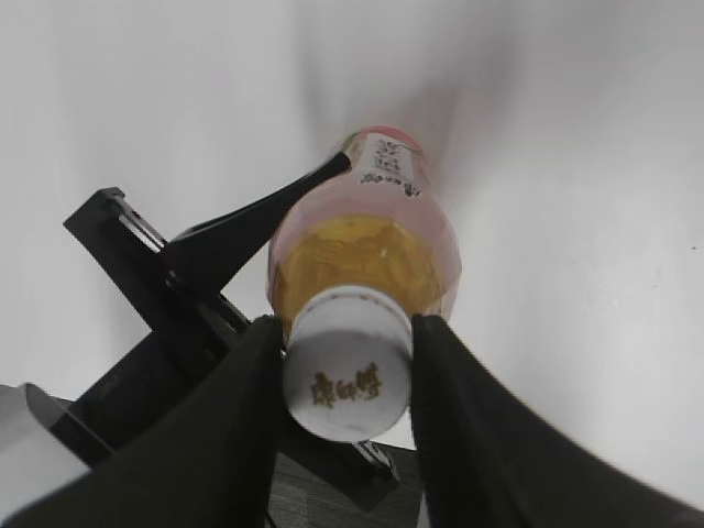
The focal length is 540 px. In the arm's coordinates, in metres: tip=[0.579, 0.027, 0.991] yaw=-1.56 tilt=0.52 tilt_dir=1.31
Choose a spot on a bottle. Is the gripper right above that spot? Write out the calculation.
Bottle: pixel (363, 243)
Where the gripper would land: (349, 357)
Offset right in the image ≈ -0.007 m, after correcting for the viewing angle (in raw pixels, the point is right of the landing spot)
Offset up in the image ≈ 0.020 m
Image right, in the arm's axes = (cos(yaw), sin(yaw)) = (cos(-1.56), sin(-1.56)) = (0.011, -1.000)
Image up, in the arm's axes = (-sin(yaw), cos(yaw)) = (1.000, 0.011)
Move = offset right * image right + offset up * image up = -0.007 * (0.011, -1.000) + 0.020 * (1.000, 0.011) = (0.020, 0.007) m
Target = tip + move = (0.579, 0.027) + (0.020, 0.007) = (0.599, 0.034) m
Length of the move = sqrt(0.020^2 + 0.007^2) = 0.021 m
Lined up (within 0.02 m)? 0.021 >= 0.02, so no
